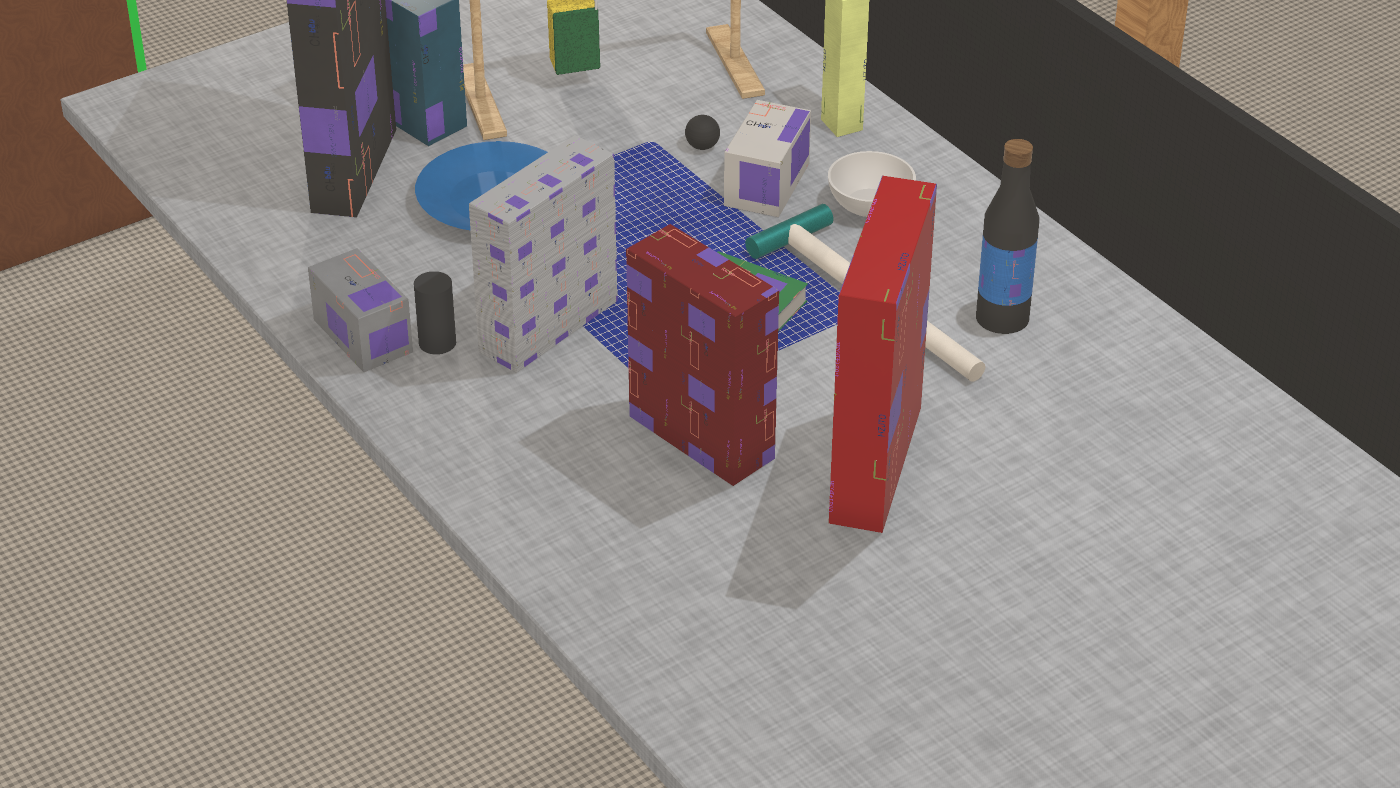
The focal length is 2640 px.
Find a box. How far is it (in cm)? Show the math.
Position in the image: (544, 252)
Edges: (539, 158), (551, 347)
Apparent size = sqrt((551 - 539)^2 + (347 - 158)^2) = 189 px
True size ≈ 21.5 cm
Distance from the camera = focal length * true size / apparent size = 2640 * 21.5 / 189 = 300.3 cm
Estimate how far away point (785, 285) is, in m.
2.966
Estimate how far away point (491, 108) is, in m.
3.265
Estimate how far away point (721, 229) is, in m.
3.091
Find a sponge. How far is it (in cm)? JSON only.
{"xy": [573, 35], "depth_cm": 326.8}
